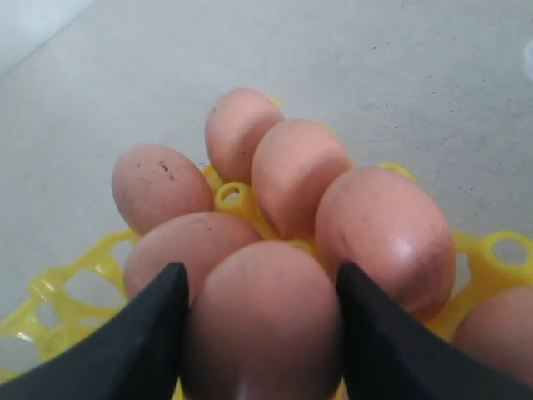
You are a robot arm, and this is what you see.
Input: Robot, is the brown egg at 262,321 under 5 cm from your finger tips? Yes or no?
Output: Yes.
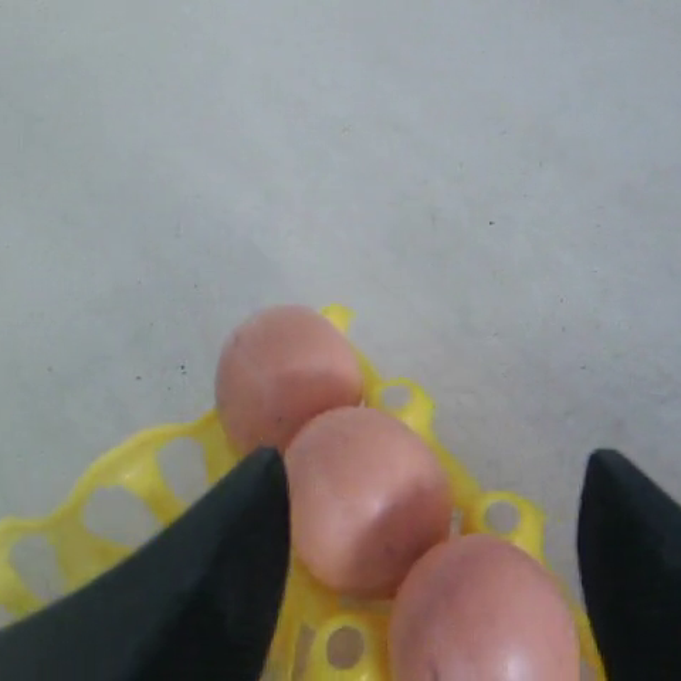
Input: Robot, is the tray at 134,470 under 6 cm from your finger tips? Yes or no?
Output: No.
